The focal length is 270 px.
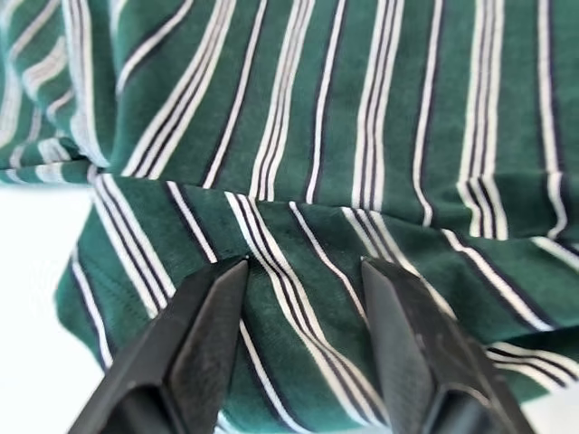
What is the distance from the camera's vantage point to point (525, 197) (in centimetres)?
9.1

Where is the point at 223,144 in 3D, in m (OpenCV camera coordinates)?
(-0.029, -0.037, 0.112)

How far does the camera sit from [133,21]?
11.1 centimetres

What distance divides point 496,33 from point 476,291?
10.2 centimetres

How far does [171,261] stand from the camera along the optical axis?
0.099 metres

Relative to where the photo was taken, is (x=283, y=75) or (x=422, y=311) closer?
(x=422, y=311)

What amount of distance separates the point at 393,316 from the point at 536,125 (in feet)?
0.294

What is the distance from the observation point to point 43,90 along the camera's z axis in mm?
124

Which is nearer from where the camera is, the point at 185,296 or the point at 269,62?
the point at 185,296

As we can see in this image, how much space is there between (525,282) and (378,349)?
48 mm

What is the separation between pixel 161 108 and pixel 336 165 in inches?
2.91

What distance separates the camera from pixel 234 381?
8.7cm

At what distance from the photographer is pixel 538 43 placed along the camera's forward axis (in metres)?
0.102

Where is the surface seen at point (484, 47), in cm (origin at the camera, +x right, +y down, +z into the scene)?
(7.4, -7.3, 10.6)

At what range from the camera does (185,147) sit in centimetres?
10.9

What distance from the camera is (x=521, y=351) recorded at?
8.2 centimetres

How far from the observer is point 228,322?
7.9cm

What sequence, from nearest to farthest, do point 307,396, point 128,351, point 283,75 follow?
point 128,351 → point 307,396 → point 283,75

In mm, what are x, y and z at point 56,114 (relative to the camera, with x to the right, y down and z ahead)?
(-107, -54, 121)

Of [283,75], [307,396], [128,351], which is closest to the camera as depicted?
[128,351]

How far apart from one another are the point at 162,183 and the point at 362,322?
8.9 centimetres

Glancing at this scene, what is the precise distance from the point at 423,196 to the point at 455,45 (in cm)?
6.3
